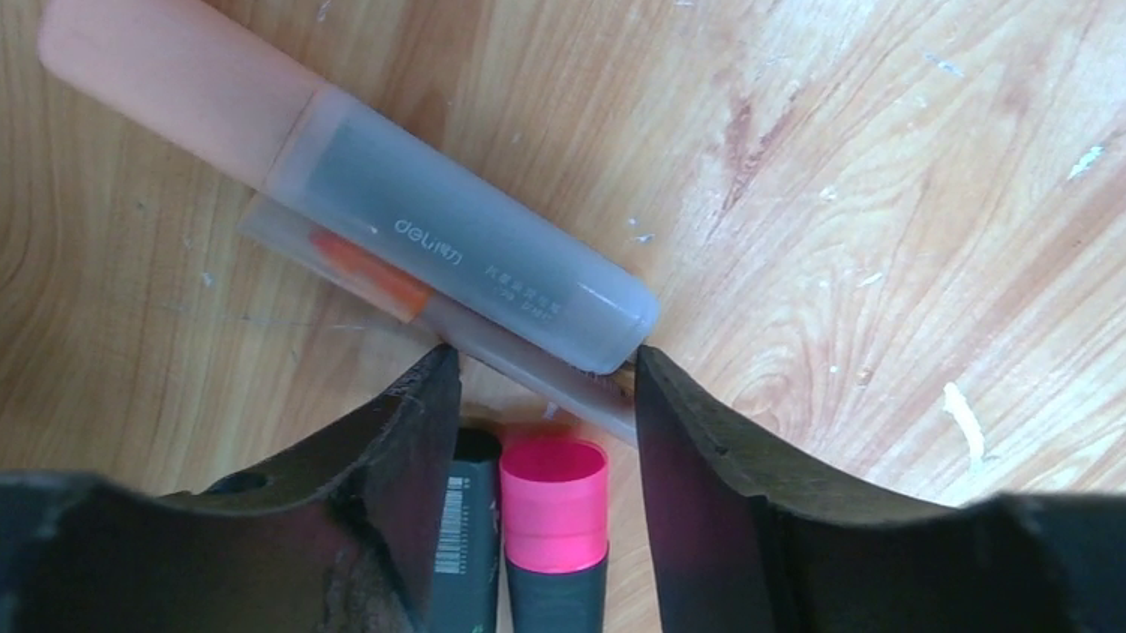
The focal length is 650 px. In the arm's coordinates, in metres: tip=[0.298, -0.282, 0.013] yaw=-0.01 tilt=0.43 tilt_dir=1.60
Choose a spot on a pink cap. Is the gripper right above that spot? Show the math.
Pink cap: at (552, 467)
Spot straight below the gripper: (546, 358)
Gap right in the picture: about 0.002 m
Gap up in the picture: about -0.026 m
Picture right, in the arm's axes = (cos(yaw), sin(yaw)) = (cos(-0.01), sin(-0.01)) = (1.000, -0.010)
Picture up, in the arm's axes = (-sin(yaw), cos(yaw)) = (0.010, 1.000)
Move = gap right * picture right + gap up * picture up = 0.002 * (1.000, -0.010) + (-0.026) * (0.010, 1.000) = (0.002, -0.026) m
Target = tip + move = (0.298, -0.282) + (0.002, -0.026) = (0.300, -0.308) m
Distance to move = sqrt(0.002^2 + (-0.026)^2) = 0.026 m
Lined up (within 0.02 m)? 0.026 >= 0.02, so no
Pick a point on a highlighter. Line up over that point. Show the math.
Highlighter: at (137, 44)
Spot straight below the gripper: (546, 358)
Gap right in the picture: about -0.067 m
Gap up in the picture: about 0.068 m
Picture right, in the arm's axes = (cos(yaw), sin(yaw)) = (cos(-0.01), sin(-0.01)) = (1.000, -0.010)
Picture up, in the arm's axes = (-sin(yaw), cos(yaw)) = (0.010, 1.000)
Move = gap right * picture right + gap up * picture up = -0.067 * (1.000, -0.010) + 0.068 * (0.010, 1.000) = (-0.066, 0.069) m
Target = tip + move = (0.298, -0.282) + (-0.066, 0.069) = (0.232, -0.213) m
Distance to move = sqrt((-0.066)^2 + 0.069^2) = 0.095 m
Lined up before the move (within 0.02 m)? 0.095 >= 0.02, so no
